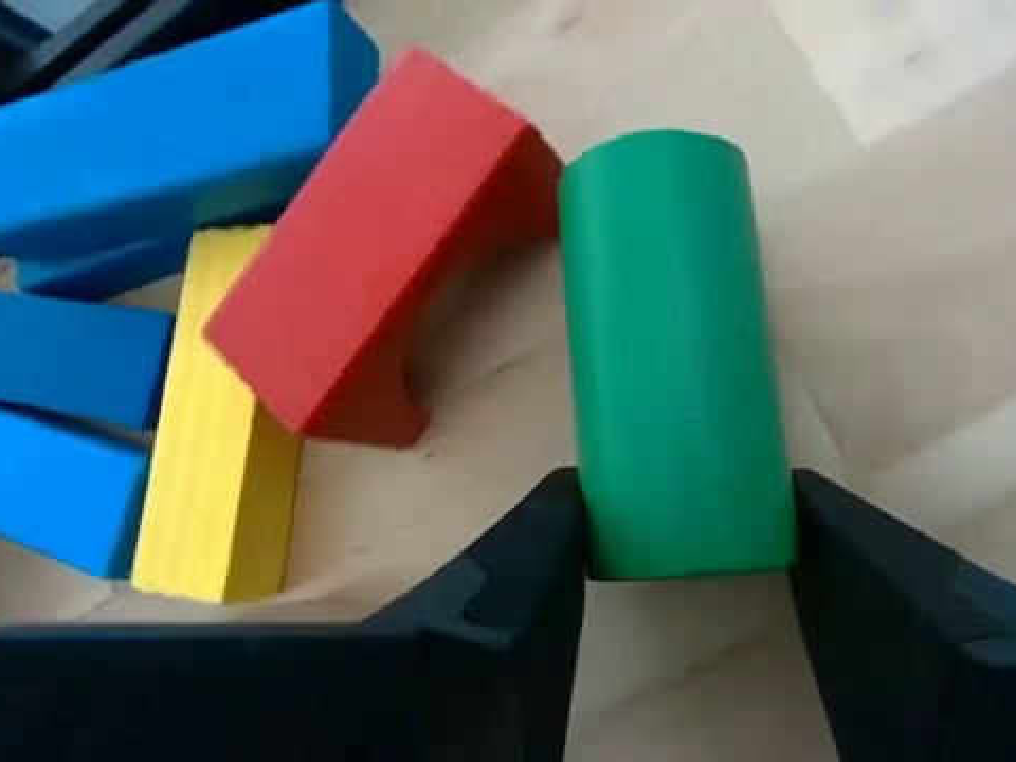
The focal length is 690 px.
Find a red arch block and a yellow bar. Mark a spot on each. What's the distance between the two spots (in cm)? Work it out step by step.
Red arch block: pixel (379, 242), depth ≈ 10.7 cm
Yellow bar: pixel (219, 413), depth ≈ 12.9 cm
Gap across the image ≈ 4.7 cm
Depth gap = 12.9 - 10.7 = 2.2 cm
Total distance = sqrt(gap across the image^2 + depth gap^2) = sqrt(4.7^2 + 2.2^2) = 5.2 cm
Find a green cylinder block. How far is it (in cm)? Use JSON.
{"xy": [676, 348], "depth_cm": 9.0}
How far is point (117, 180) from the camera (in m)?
0.13
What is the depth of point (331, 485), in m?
0.14
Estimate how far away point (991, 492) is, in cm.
10.2
